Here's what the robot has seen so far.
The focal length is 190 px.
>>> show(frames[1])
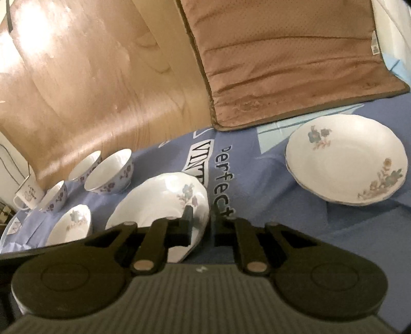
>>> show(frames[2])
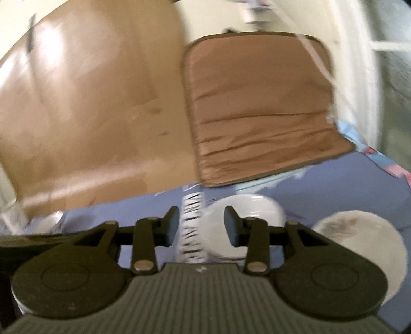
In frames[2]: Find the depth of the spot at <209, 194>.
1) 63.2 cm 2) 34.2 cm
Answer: 2
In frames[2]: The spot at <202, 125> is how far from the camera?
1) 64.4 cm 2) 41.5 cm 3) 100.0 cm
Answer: 2
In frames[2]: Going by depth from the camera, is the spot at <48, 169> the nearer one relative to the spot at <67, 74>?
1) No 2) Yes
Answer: 1
